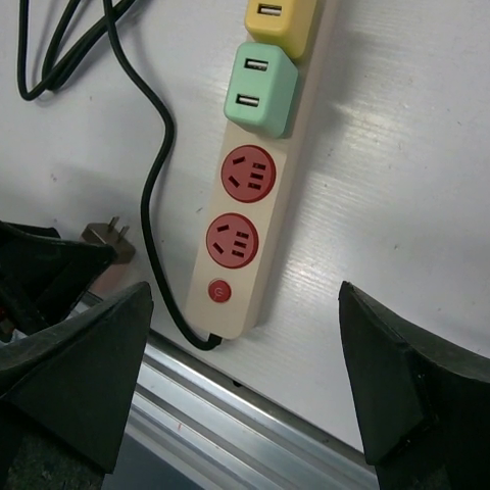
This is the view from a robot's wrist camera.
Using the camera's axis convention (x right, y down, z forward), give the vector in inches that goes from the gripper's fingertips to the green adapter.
[0.3, -3.7, 2.1]
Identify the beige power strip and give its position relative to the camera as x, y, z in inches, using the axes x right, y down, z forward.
[-0.8, 1.4, 10.6]
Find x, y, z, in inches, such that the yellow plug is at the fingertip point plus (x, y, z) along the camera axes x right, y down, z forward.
[0.7, -5.0, 1.8]
